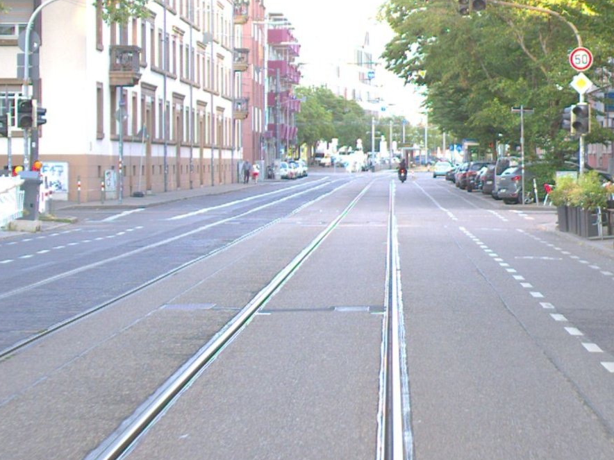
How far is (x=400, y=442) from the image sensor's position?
13.0 meters

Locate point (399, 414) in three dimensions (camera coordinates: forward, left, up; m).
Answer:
(14.48, -0.56, -1.11)

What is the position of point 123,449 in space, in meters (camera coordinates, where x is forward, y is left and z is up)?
(12.71, 0.97, -1.16)

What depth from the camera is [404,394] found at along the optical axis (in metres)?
15.9

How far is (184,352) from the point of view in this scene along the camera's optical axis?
62.4 ft

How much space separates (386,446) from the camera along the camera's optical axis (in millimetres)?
12722

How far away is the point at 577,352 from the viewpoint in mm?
19637

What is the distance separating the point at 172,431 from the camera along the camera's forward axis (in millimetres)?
13380

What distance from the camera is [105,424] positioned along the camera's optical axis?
45.5ft

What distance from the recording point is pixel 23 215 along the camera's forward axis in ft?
182

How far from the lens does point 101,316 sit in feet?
78.0

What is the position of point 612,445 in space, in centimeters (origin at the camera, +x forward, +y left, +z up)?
(1307, -169, -118)
